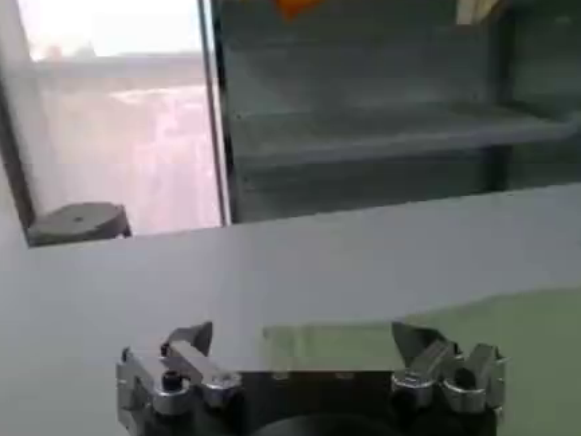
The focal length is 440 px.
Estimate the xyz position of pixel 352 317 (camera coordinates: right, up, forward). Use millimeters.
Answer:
(46, -74, 331)

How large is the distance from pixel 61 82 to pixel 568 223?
4.787ft

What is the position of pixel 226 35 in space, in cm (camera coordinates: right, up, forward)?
(-18.3, 51.5, 124.8)

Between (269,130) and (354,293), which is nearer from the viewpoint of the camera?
(354,293)

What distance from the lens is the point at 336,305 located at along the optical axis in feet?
1.139

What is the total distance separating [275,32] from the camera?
127.1 cm

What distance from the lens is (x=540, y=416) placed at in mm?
242

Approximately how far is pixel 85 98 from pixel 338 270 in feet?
4.363

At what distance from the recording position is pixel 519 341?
11.81 inches

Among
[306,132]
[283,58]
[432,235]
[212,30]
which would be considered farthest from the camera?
[283,58]

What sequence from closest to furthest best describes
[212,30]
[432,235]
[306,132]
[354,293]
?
[354,293]
[432,235]
[212,30]
[306,132]

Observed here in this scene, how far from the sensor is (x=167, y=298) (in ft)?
1.202

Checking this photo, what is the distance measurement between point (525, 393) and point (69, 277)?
14.74 inches

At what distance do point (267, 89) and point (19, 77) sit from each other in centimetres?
79.8

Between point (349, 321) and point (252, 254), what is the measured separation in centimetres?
13.8

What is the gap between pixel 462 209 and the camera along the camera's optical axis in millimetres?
514

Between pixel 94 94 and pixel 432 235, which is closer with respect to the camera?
pixel 432 235

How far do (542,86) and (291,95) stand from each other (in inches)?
30.59

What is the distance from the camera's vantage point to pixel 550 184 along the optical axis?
4.357 feet

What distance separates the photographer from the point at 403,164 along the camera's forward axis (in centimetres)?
148.7

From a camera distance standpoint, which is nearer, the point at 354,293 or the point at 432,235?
the point at 354,293

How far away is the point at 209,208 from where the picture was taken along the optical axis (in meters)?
1.624

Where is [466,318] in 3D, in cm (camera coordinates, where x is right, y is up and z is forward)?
(12.8, -7.3, 32.5)
